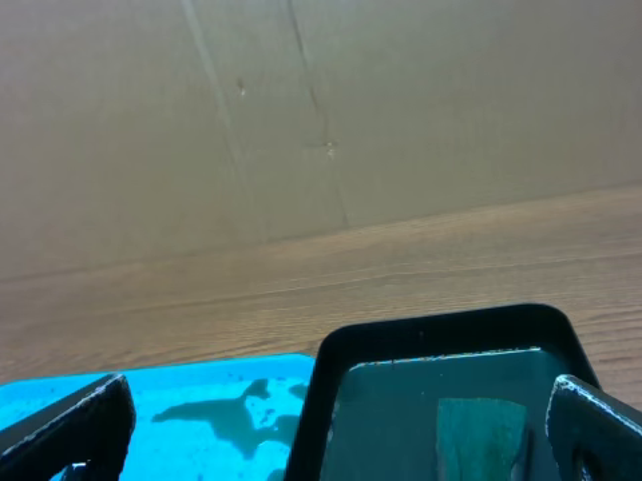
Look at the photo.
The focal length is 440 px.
Question: As seen in the photo, which lies farther from the camera: pixel (214, 173) or pixel (323, 87)?
Answer: Pixel (214, 173)

Question: As seen in the photo, which lies farther from the camera: pixel (273, 430) or pixel (566, 241)?
Answer: Pixel (566, 241)

Question: As seen in the photo, which lies farther from the camera: pixel (380, 124) or pixel (48, 201)?
Answer: Pixel (48, 201)

Question: How far back from the lens is pixel (210, 378) in cm? A rough figure will do.
Answer: ~42 cm

Question: Roughly how far is pixel (48, 201) from pixel (214, 173) in the actual scene in cm? A rough figure will do.
Answer: ~34 cm

Question: Based on this photo, what's the distance between pixel (380, 124) and pixel (210, 378) in cm? A rough figure will do.
Answer: ~39 cm

